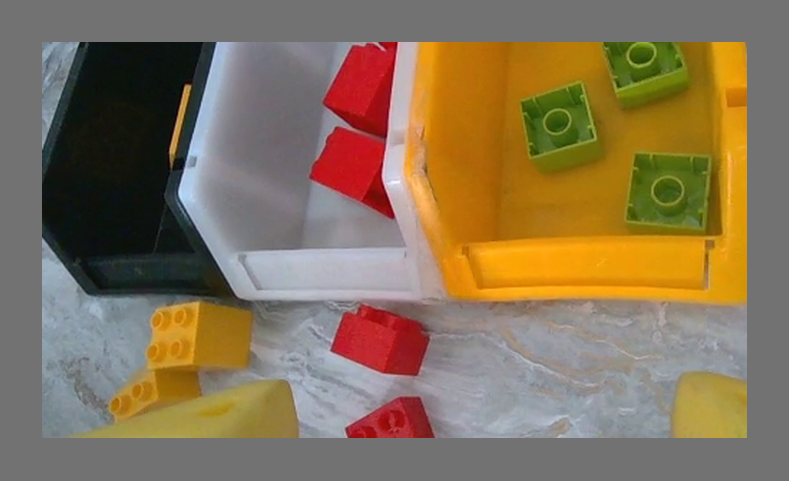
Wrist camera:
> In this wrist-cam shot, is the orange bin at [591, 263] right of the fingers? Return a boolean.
True
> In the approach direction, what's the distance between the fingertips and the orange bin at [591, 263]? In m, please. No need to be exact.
I'd say 0.11 m.
